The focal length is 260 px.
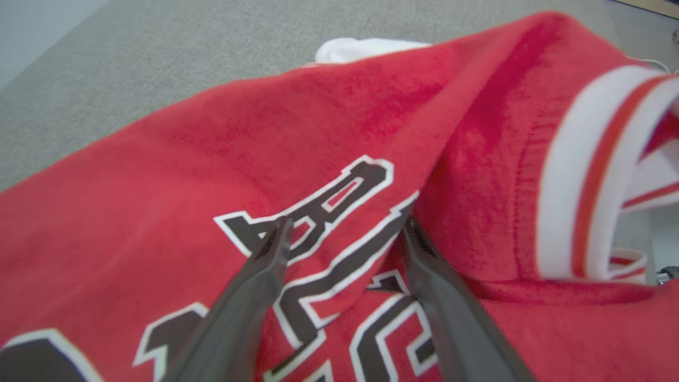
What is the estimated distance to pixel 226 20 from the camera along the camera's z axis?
245 mm

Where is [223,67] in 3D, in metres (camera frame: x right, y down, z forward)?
(-0.087, -0.090, 0.201)

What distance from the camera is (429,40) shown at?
8.03 inches

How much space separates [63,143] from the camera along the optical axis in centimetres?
17.9

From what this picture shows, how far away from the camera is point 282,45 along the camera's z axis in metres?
0.21

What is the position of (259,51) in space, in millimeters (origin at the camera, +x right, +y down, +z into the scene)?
(-62, -105, 208)

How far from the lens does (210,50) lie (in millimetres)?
218

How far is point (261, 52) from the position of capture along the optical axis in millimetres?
207

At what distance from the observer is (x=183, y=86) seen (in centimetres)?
19.4

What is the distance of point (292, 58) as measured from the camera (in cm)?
19.8

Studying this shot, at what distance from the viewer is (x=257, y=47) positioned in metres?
0.21

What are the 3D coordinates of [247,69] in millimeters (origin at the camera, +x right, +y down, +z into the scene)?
(-67, -85, 196)
